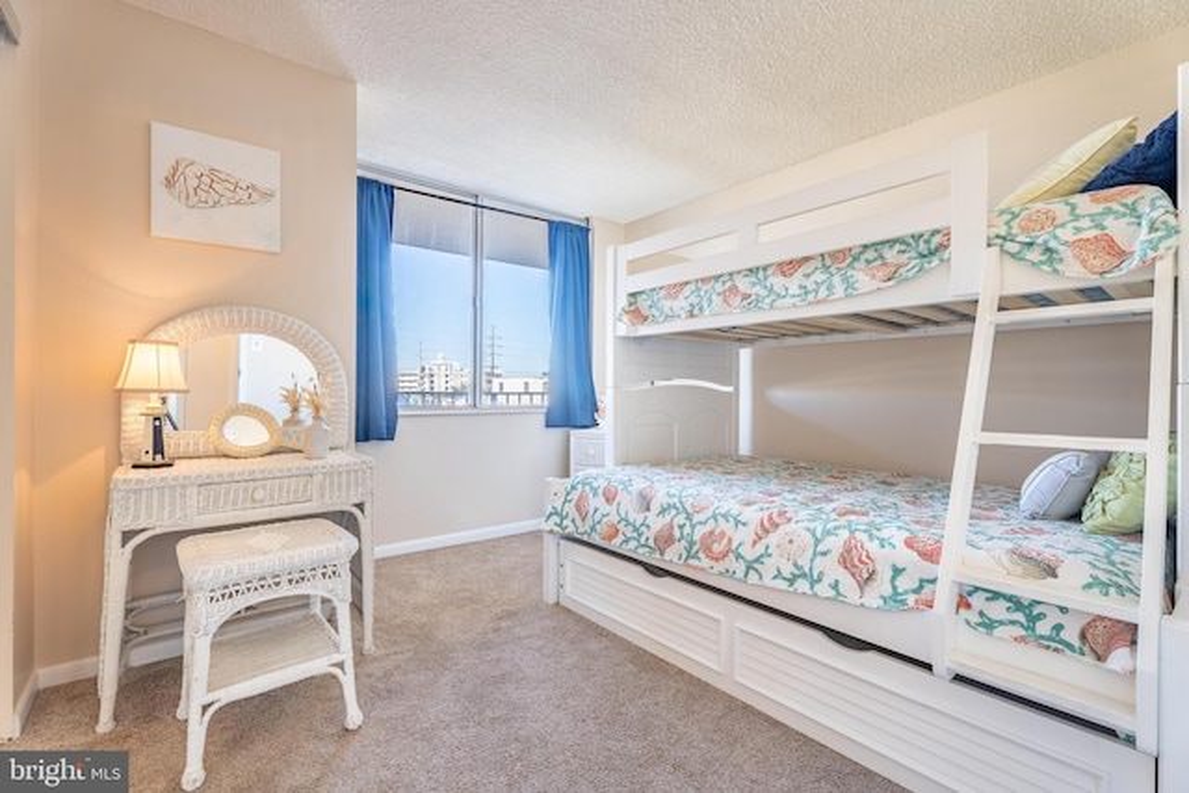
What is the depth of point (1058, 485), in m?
1.665
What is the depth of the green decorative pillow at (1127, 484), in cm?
147.1
